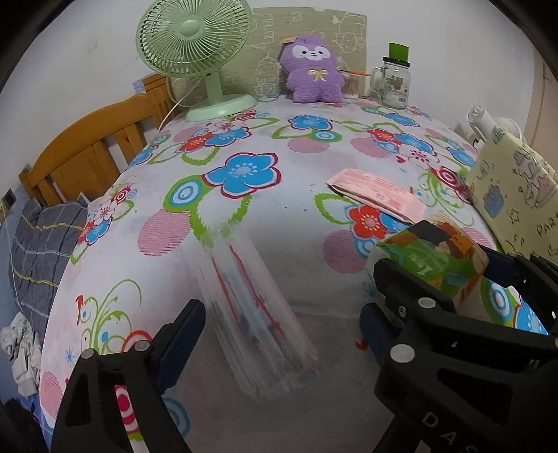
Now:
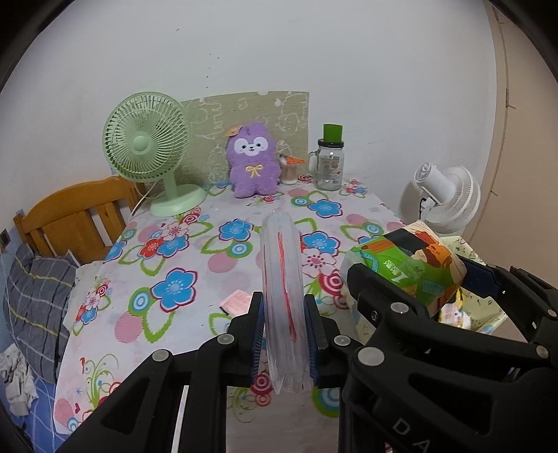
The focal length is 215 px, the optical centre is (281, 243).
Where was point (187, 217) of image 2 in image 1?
[239, 116]
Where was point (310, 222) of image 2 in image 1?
[393, 125]
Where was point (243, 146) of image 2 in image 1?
[303, 52]
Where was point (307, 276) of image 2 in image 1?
[418, 166]
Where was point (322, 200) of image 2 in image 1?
[393, 114]
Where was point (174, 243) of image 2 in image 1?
[230, 134]
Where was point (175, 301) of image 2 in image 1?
[248, 184]
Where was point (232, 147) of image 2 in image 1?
[290, 52]
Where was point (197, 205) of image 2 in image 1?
[249, 108]
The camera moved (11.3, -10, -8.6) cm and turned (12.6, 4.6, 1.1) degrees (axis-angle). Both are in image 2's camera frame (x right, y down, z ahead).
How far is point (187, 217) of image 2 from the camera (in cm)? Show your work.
Same point in image 1: (239, 116)
Lens distortion: too large to triangulate
Depth ≈ 49.2 cm
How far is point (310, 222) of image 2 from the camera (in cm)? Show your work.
Same point in image 1: (393, 125)
Lens distortion: too large to triangulate
Depth ≈ 45.5 cm
